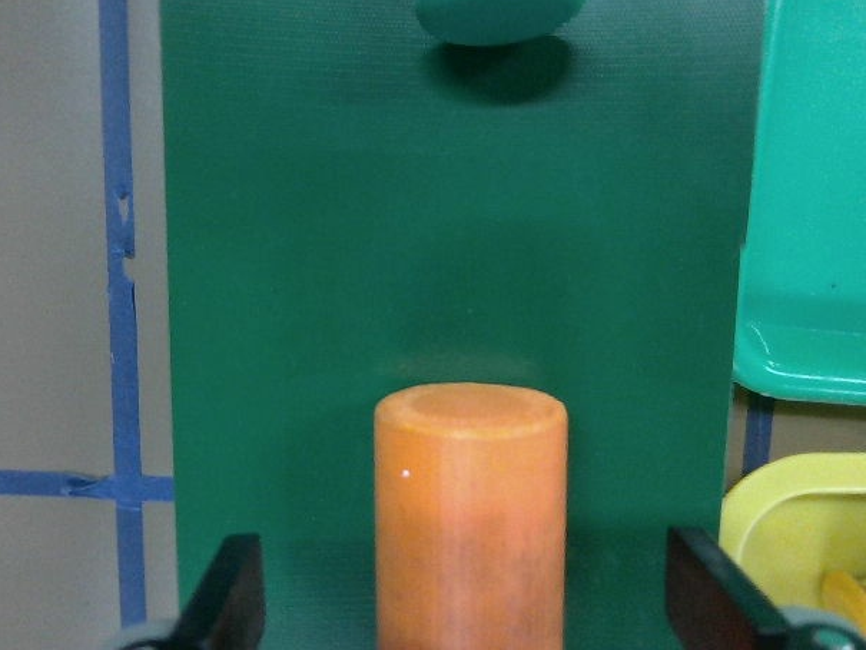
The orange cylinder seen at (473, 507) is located 25 mm from the end effector's fingertips.
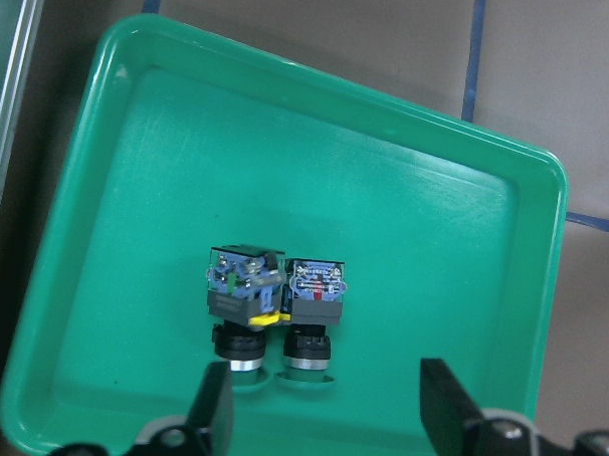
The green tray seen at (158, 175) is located 181 mm from the end effector's fingertips.
